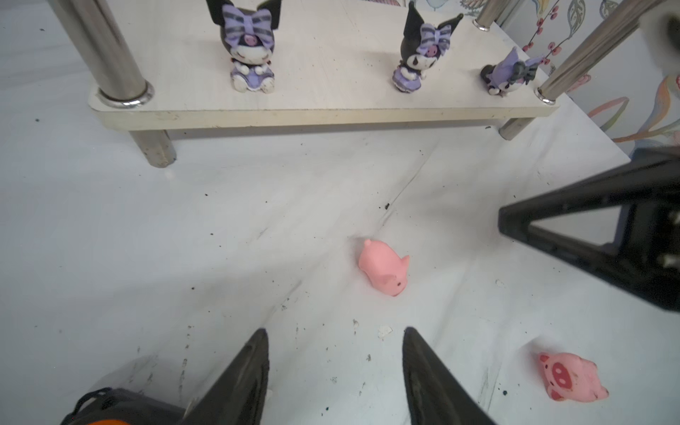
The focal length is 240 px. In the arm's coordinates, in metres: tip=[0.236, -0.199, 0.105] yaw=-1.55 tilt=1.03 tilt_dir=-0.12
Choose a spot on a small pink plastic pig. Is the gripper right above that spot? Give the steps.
Small pink plastic pig: at (386, 269)
Where the gripper would land: (302, 353)
Offset right in the image ≈ 0.060 m
Offset up in the image ≈ 0.054 m
Image right, in the arm's axes = (cos(yaw), sin(yaw)) = (cos(-1.55), sin(-1.55)) = (0.021, -1.000)
Image up, in the arm's axes = (-sin(yaw), cos(yaw)) = (1.000, 0.021)
Move = offset right × image right + offset up × image up = 0.060 × (0.021, -1.000) + 0.054 × (1.000, 0.021) = (0.055, -0.059) m
New position = tip + move = (0.236, -0.199) + (0.055, -0.059) = (0.291, -0.258) m
Distance to move = √(0.055² + (-0.059)²) = 0.081 m
Lined up (within 0.02 m)? 0.081 ≥ 0.02, so no
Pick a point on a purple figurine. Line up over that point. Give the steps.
Purple figurine: at (426, 43)
Where the gripper would land: (302, 353)
Offset right in the image ≈ 0.072 m
Offset up in the image ≈ 0.205 m
Image right, in the arm's axes = (cos(yaw), sin(yaw)) = (cos(-1.55), sin(-1.55)) = (0.021, -1.000)
Image up, in the arm's axes = (-sin(yaw), cos(yaw)) = (1.000, 0.021)
Move = offset right × image right + offset up × image up = 0.072 × (0.021, -1.000) + 0.205 × (1.000, 0.021) = (0.207, -0.068) m
New position = tip + move = (0.236, -0.199) + (0.207, -0.068) = (0.443, -0.267) m
Distance to move = √(0.207² + (-0.068)²) = 0.218 m
Lined up before moving (within 0.02 m)? 0.218 ≥ 0.02, so no
